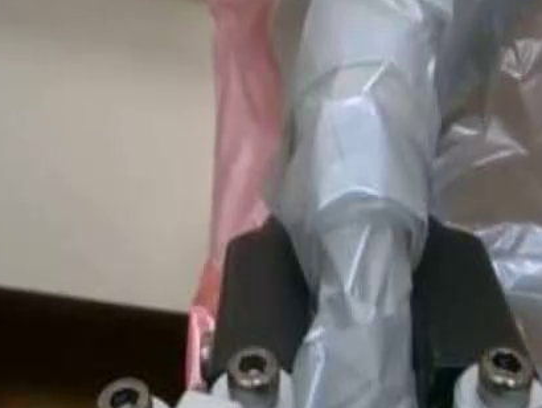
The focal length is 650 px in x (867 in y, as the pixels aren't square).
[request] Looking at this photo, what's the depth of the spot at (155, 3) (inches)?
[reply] 11.3 inches
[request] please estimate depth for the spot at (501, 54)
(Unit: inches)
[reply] 5.6 inches
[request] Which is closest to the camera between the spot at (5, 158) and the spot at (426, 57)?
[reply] the spot at (426, 57)
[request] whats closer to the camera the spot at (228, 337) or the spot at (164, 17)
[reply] the spot at (228, 337)
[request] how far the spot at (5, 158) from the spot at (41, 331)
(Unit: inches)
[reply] 14.8 inches
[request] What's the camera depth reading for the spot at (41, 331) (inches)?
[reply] 25.6 inches
